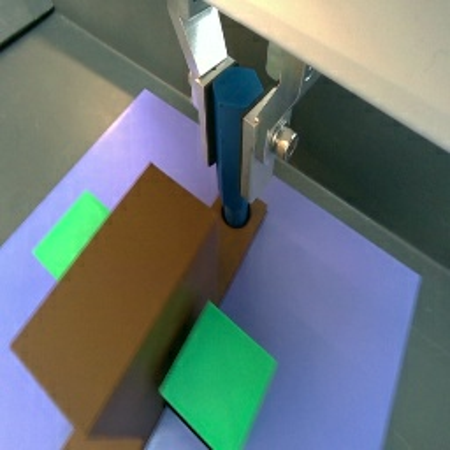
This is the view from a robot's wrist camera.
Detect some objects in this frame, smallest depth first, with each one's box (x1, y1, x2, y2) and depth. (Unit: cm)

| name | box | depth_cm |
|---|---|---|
| brown block | [12, 167, 218, 438] | 7.6 |
| green block | [160, 302, 276, 450] | 9.5 |
| green block | [33, 192, 109, 279] | 11.4 |
| purple square board | [0, 91, 420, 450] | 16.1 |
| brown block | [213, 199, 267, 299] | 16.8 |

